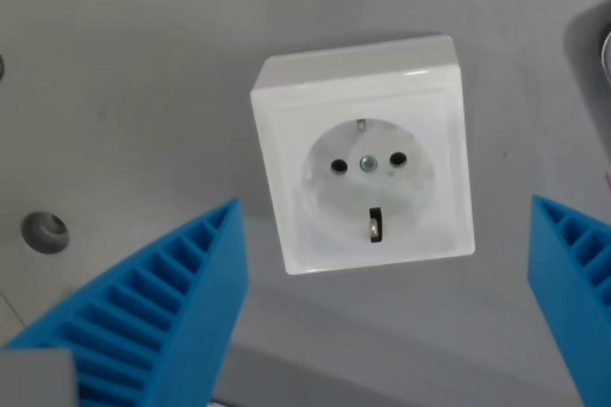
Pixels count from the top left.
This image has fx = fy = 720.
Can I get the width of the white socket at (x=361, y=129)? About 5.9 centimetres
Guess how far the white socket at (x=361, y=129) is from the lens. About 21.8 centimetres
